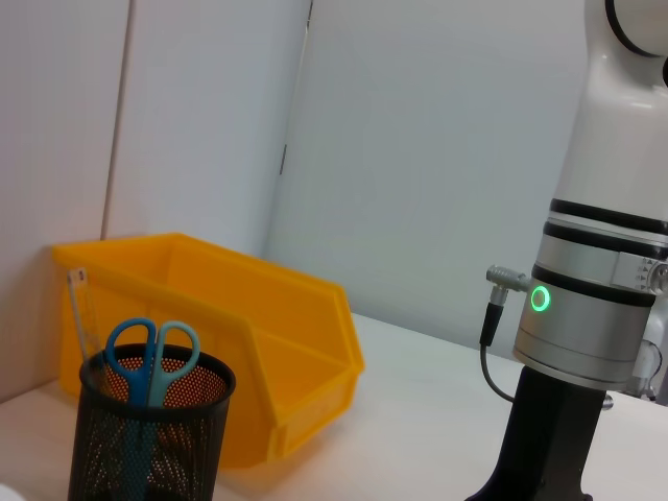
(1) What's the distance to the pen holder located at x=147, y=438 from the camera position?
A: 0.618 m
B: 0.318 m
Solution: B
(2) What's the distance to the spot at x=20, y=186 from the camera position?
A: 0.970 m
B: 0.450 m
C: 0.209 m
Solution: B
(3) What's the distance to the spot at x=22, y=200 from the camera position?
A: 1.481 m
B: 0.675 m
C: 0.456 m
D: 1.000 m
Solution: C
(4) What's the distance to the spot at x=140, y=185 from the camera position?
A: 0.354 m
B: 0.586 m
Solution: B
(5) What's the distance to the spot at x=487, y=24 from the camera position?
A: 1.501 m
B: 0.796 m
Solution: B
(6) What's the distance to the spot at x=132, y=262 from the camera position?
A: 1.735 m
B: 0.983 m
C: 0.557 m
Solution: C
